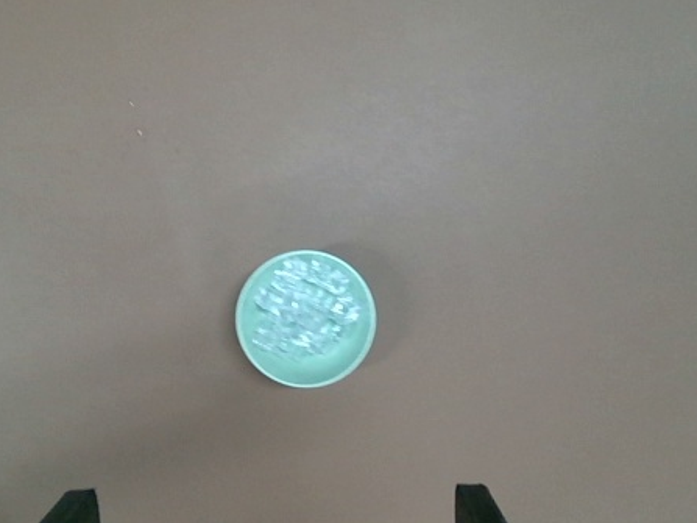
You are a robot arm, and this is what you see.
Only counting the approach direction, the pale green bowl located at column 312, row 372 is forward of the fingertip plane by 441 mm.
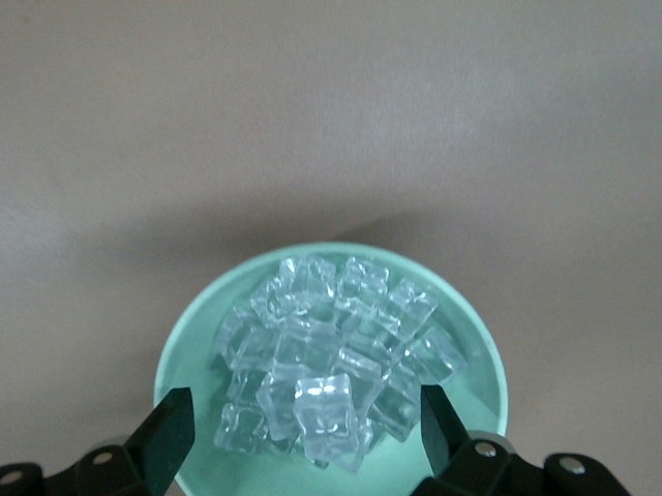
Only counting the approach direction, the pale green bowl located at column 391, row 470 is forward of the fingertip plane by 14 mm.
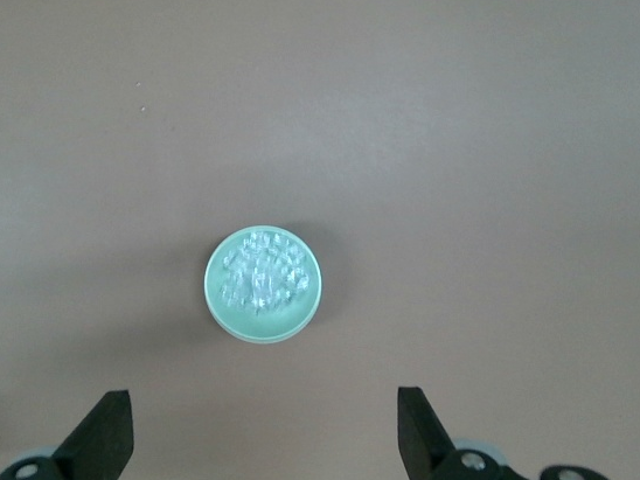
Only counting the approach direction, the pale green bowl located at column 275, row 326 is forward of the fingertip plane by 372 mm.
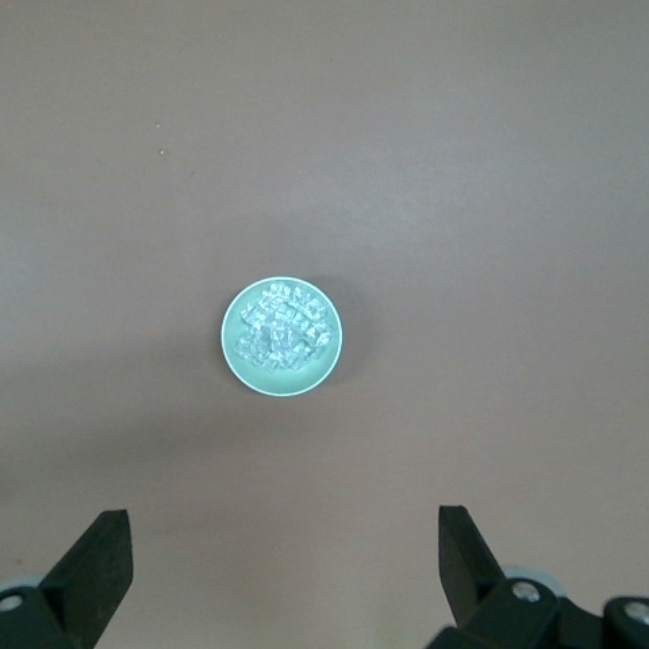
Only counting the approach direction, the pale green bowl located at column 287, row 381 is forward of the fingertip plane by 442 mm.
